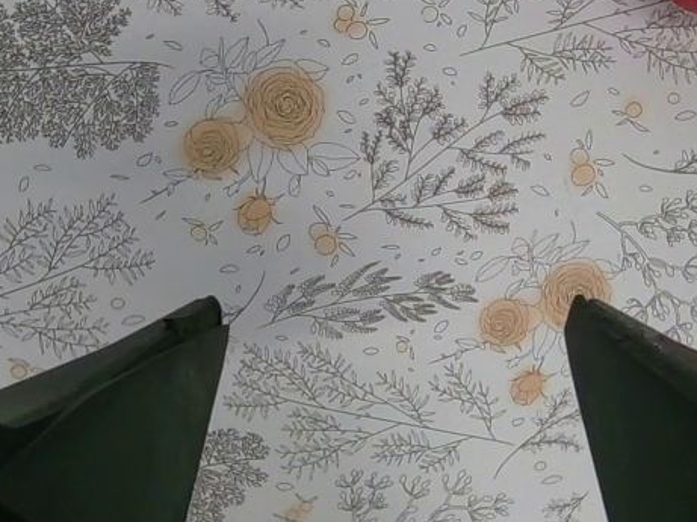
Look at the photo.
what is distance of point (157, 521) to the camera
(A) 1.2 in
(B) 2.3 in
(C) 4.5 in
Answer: C
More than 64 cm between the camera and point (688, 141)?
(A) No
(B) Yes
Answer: A
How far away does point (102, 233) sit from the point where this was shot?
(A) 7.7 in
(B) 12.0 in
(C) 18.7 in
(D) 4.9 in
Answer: B
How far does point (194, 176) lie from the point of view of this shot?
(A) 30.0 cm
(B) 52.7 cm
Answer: A
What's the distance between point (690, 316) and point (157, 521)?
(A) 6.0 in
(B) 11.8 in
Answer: B
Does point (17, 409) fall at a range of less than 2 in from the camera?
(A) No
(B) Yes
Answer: A
